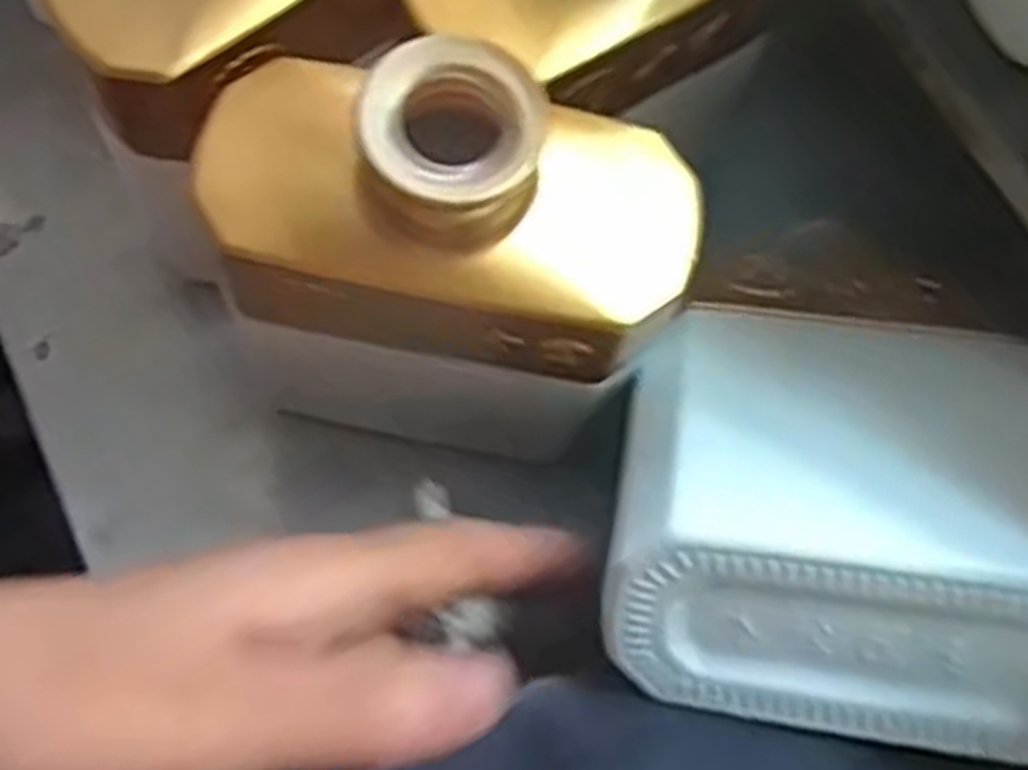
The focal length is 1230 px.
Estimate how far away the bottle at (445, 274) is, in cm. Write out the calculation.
Edges: (196, 207), (703, 207)
Physical size ≈ 13.2 cm
Apparent size = 703 − 196 = 507 px
Distance from the camera = focal length × physical size ÷ apparent size = 1230 × 13.2 ÷ 507 = 32.0 cm
